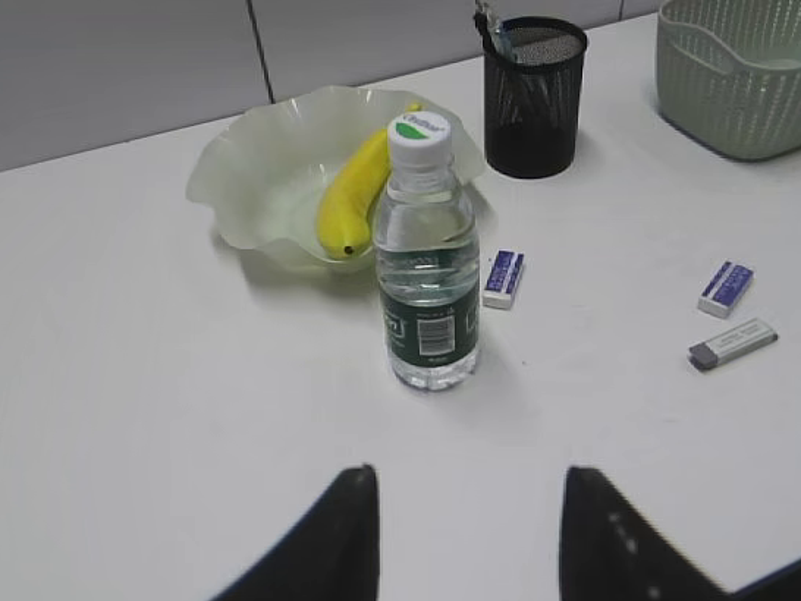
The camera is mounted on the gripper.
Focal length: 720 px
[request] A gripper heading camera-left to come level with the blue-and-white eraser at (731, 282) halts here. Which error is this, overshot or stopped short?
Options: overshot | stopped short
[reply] overshot
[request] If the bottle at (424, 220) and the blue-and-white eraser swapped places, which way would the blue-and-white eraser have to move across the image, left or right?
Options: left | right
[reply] left
